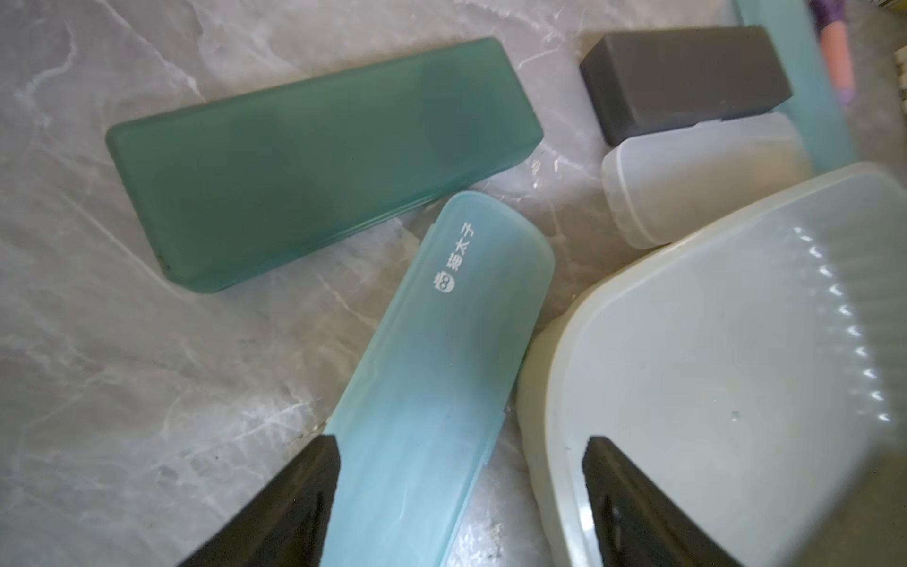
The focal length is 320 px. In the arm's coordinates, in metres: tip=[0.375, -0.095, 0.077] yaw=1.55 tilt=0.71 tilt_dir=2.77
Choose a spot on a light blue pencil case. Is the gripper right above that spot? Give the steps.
Light blue pencil case: at (442, 367)
Spot straight below the gripper: (422, 416)
Gap right in the picture ~ 0.009 m
Gap up in the picture ~ 0.019 m
Picture right, in the arm's axes = (cos(yaw), sin(yaw)) = (cos(1.55), sin(1.55)) = (0.021, 1.000)
Picture up, in the arm's axes = (-sin(yaw), cos(yaw)) = (-1.000, 0.021)
Move = gap right * picture right + gap up * picture up = 0.009 * (0.021, 1.000) + 0.019 * (-1.000, 0.021) = (-0.019, 0.009) m
Target = tip + move = (0.375, -0.095) + (-0.019, 0.009) = (0.356, -0.086) m
Distance to move = sqrt((-0.019)**2 + 0.009**2) = 0.021 m
Lined up (within 0.02 m)? 0.021 >= 0.02, so no
